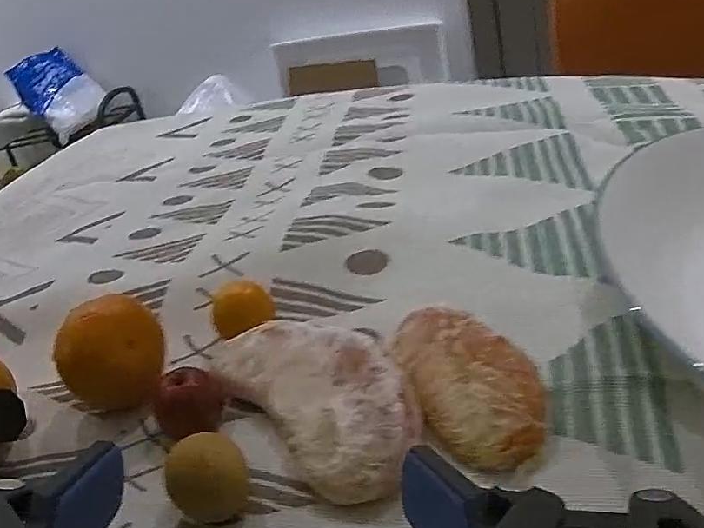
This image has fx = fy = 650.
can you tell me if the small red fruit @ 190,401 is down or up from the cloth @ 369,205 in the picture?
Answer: down
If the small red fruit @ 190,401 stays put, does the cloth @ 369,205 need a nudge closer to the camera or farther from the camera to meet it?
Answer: closer
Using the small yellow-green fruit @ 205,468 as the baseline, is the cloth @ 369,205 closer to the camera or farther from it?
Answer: farther
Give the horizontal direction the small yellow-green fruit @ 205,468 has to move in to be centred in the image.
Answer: right
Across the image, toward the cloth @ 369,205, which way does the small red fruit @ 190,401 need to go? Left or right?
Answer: right
